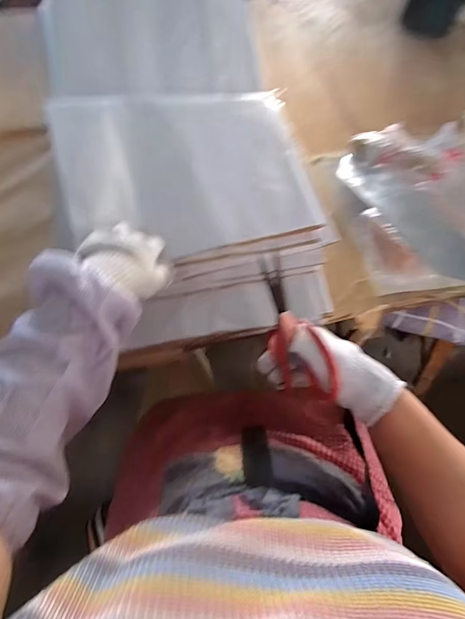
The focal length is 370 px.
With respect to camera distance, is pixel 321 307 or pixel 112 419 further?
pixel 112 419

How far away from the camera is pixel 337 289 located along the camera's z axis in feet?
2.063

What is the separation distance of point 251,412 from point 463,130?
0.658 metres

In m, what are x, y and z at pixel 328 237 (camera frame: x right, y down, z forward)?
(0.146, -0.110, 0.562)

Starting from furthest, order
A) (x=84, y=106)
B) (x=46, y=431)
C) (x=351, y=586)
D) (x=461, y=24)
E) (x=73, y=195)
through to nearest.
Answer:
(x=461, y=24) → (x=84, y=106) → (x=73, y=195) → (x=46, y=431) → (x=351, y=586)

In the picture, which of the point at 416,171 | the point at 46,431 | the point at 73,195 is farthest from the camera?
the point at 416,171

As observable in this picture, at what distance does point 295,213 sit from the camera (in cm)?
56.3

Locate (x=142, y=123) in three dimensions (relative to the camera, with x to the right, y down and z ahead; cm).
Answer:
(-13.9, -28.7, 57.0)

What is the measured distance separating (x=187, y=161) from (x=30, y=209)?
35.1cm

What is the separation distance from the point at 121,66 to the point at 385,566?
28.54 inches

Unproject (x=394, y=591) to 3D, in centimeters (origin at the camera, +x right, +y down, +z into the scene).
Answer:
(9.5, 16.6, 21.8)

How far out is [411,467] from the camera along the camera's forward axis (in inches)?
13.61

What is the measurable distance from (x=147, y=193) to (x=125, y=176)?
3.7 centimetres

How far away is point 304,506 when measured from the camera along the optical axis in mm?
331

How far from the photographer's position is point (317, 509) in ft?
1.091

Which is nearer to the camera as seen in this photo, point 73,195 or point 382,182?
point 73,195

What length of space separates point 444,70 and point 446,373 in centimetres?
143.9

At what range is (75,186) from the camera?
0.496 metres

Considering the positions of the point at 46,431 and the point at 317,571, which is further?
the point at 46,431

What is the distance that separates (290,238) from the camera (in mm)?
560

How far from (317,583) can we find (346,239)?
535 mm

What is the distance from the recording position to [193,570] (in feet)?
0.737

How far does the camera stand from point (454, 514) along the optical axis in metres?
0.321
